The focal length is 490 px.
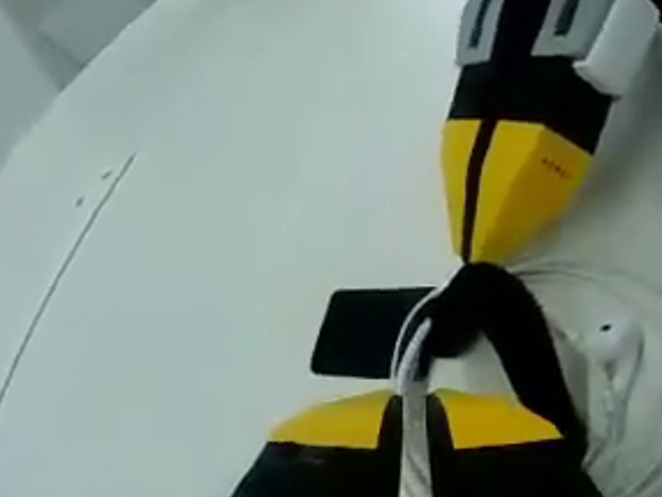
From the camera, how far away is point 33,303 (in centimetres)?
33.5

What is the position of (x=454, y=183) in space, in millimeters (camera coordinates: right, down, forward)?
(43, -22, 163)

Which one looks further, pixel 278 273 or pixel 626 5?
pixel 278 273

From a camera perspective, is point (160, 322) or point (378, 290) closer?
point (378, 290)

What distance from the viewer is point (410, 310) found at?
17.3 centimetres

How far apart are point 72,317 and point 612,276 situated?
304 millimetres

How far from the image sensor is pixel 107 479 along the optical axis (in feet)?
0.627

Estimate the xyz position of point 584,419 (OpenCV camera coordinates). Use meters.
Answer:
(0.069, 0.052, 0.120)

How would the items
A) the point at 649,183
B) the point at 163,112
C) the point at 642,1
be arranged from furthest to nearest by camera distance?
the point at 163,112, the point at 649,183, the point at 642,1

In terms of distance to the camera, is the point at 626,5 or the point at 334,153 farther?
the point at 334,153

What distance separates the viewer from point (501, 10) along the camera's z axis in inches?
5.88

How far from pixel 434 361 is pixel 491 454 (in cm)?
7.2

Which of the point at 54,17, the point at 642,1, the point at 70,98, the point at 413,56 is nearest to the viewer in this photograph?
the point at 642,1

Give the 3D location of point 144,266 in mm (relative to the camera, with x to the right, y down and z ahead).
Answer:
(-113, 14, 281)

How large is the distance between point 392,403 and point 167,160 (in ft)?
1.004

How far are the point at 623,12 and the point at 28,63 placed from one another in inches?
113.56

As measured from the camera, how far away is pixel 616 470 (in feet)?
0.346

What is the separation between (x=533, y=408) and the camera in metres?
0.126

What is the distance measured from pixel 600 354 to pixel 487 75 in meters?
0.100

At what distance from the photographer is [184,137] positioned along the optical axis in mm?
374

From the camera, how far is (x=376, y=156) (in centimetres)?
23.9

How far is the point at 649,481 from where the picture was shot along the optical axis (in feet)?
0.323

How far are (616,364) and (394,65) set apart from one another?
0.745 ft
